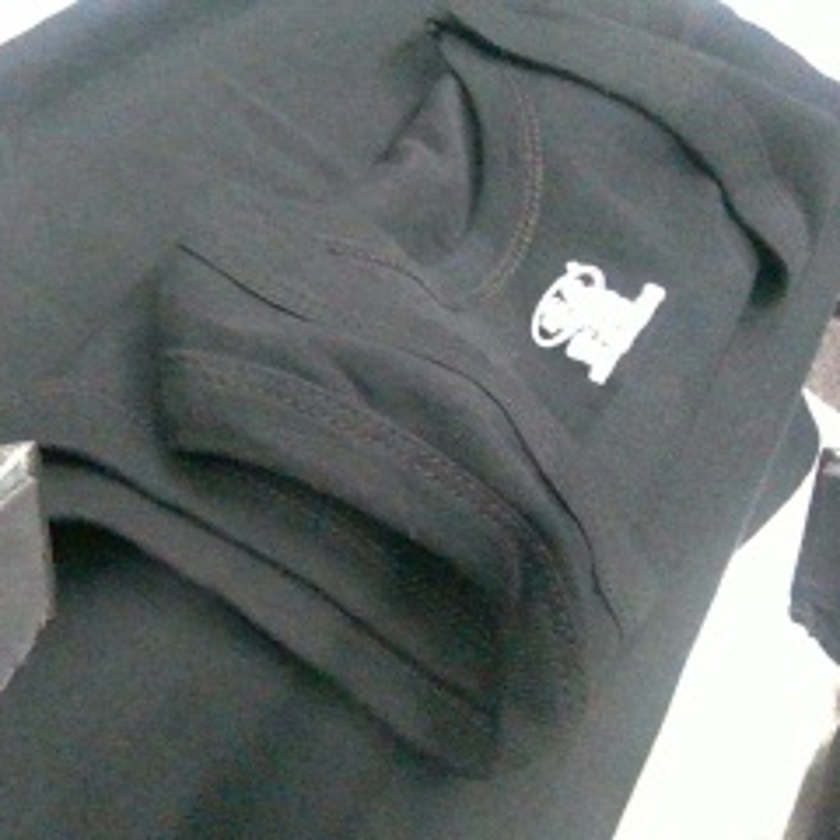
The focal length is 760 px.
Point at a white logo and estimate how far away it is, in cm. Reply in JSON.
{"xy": [600, 320], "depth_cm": 18.3}
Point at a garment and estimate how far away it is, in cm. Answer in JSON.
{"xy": [383, 509], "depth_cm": 12.9}
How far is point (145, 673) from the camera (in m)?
0.137
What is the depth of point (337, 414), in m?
0.128
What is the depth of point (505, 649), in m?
0.132
